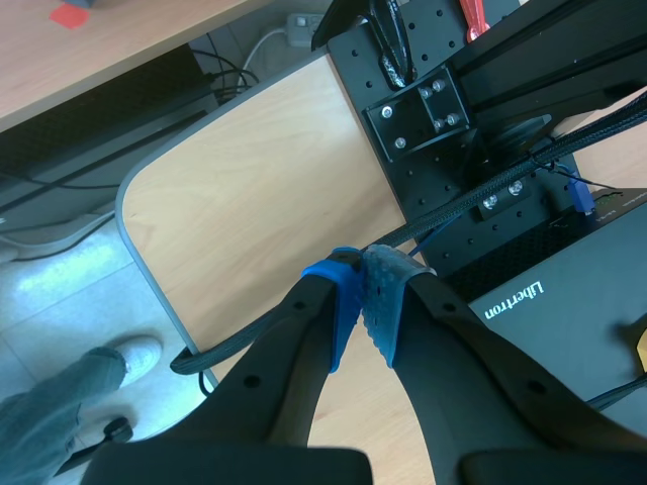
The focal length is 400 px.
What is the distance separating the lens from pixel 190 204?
35.8 cm

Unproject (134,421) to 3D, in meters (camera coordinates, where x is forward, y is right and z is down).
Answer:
(1.113, -0.543, 0.486)

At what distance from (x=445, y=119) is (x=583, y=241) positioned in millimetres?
161

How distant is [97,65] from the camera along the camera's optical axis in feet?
1.141

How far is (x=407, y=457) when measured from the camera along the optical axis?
0.436 meters

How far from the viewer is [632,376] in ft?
1.216

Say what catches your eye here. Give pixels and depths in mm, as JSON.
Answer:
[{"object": "light wooden board", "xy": [264, 182], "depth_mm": 367}]

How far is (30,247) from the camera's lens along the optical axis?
100.2 centimetres

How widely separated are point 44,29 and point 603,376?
0.587 metres

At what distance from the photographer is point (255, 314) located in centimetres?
38.1

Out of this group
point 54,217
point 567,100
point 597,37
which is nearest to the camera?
point 597,37

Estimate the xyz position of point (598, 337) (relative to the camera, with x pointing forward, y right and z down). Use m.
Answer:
(0.360, 0.248, 0.080)

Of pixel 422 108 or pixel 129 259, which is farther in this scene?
pixel 129 259

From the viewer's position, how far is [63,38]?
1.119 ft

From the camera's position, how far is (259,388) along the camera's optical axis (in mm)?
68

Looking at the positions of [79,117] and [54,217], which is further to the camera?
[54,217]

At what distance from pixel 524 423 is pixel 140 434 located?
4.267ft

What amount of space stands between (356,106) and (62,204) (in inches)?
24.18
